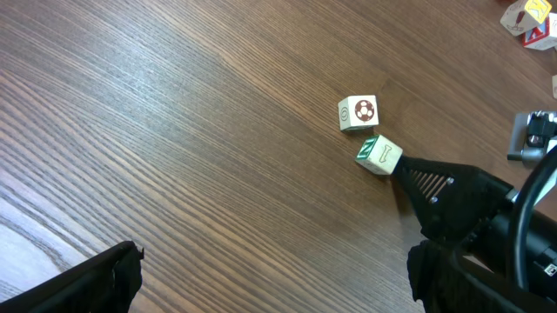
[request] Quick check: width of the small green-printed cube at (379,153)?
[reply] I'd put it at 3.7 cm.
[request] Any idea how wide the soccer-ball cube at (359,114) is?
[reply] About 3.8 cm.
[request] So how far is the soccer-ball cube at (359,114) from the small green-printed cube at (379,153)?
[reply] Roughly 4.4 cm in a straight line.
